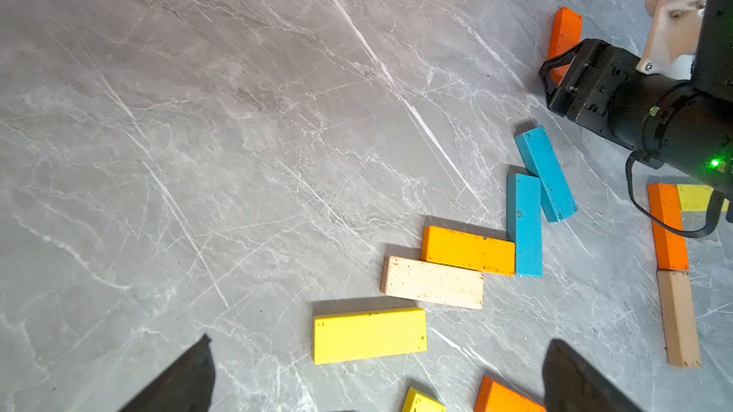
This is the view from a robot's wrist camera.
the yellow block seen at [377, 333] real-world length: 8.7 cm
